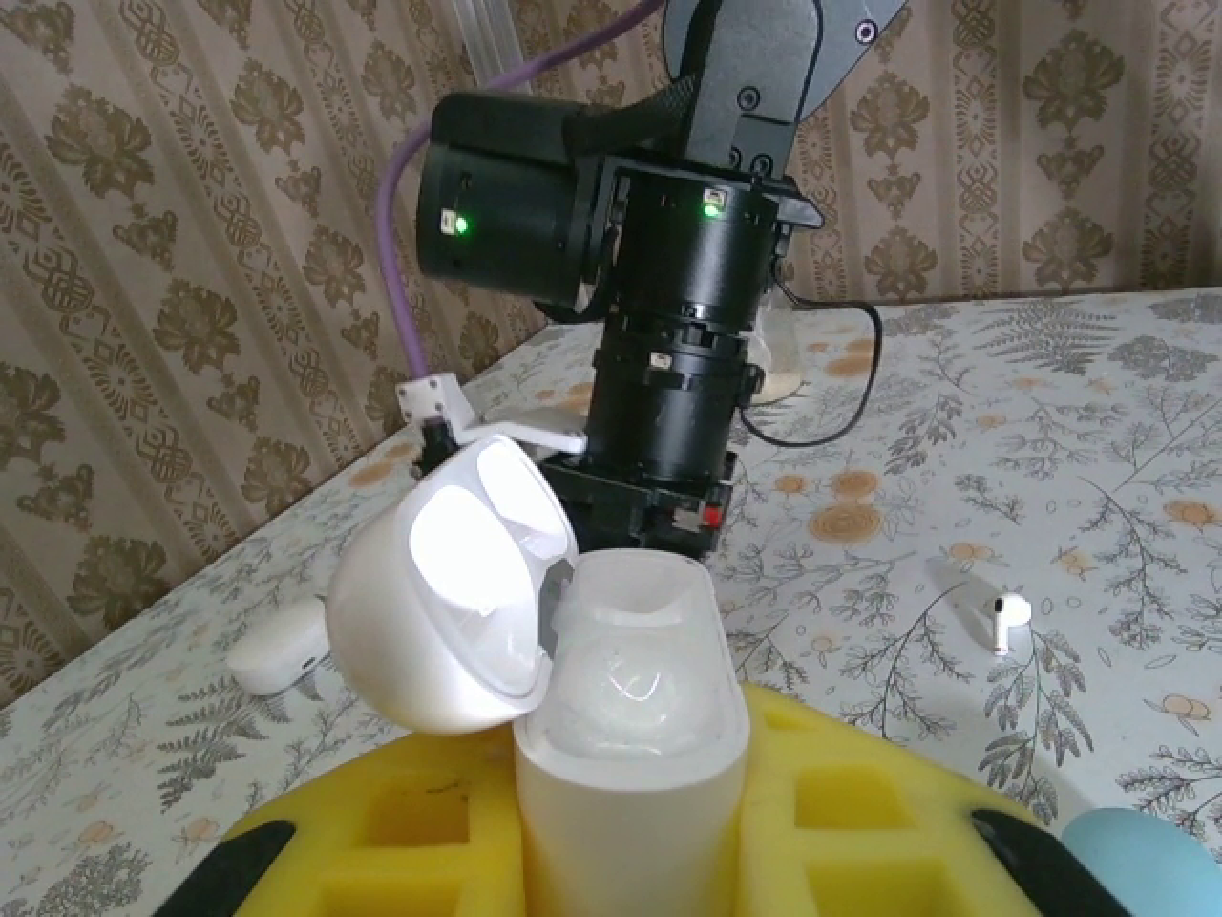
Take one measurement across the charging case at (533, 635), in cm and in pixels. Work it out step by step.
True span ~ 4.2 cm
Edge pixels: (415, 487), (723, 872)
Span in the image = sqrt((723 - 415)**2 + (872 - 487)**2) = 493 px
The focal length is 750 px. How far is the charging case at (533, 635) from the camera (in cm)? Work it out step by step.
Depth = focal length * true span / span in the image = 750 * 4.2 / 493 = 6.4 cm
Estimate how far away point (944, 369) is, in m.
0.55
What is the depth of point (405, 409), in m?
0.29
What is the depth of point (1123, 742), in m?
0.26
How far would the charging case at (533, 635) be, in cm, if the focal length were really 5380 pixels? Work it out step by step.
Depth = focal length * true span / span in the image = 5380 * 4.2 / 493 = 45.8 cm
